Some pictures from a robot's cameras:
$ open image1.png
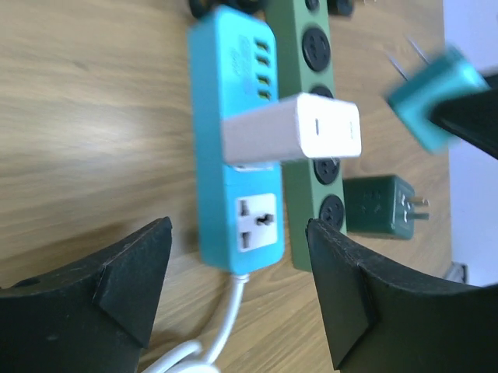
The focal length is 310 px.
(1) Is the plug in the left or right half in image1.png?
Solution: right
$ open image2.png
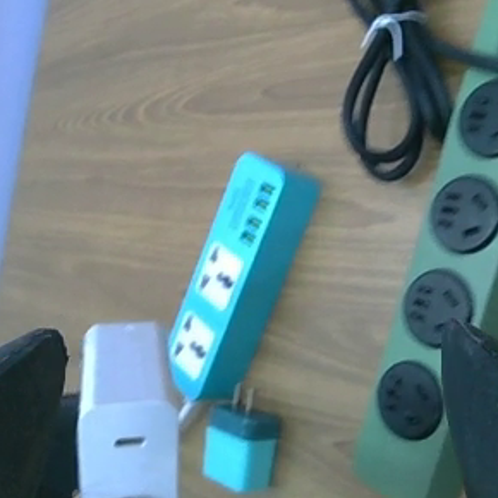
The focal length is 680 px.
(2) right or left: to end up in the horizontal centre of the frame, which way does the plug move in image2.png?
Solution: right
